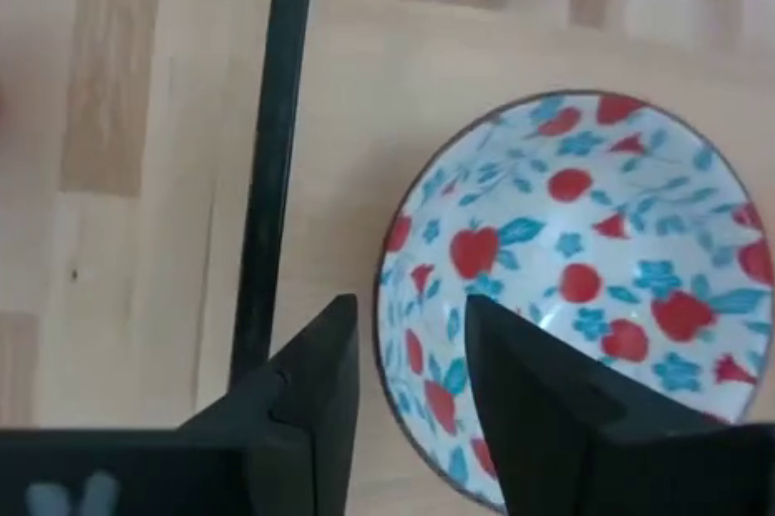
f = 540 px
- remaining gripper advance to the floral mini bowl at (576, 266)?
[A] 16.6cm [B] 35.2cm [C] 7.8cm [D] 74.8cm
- C
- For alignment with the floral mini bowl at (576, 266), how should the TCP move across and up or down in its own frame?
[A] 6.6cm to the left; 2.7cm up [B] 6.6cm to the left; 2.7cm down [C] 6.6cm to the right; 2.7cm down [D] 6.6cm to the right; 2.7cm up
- C
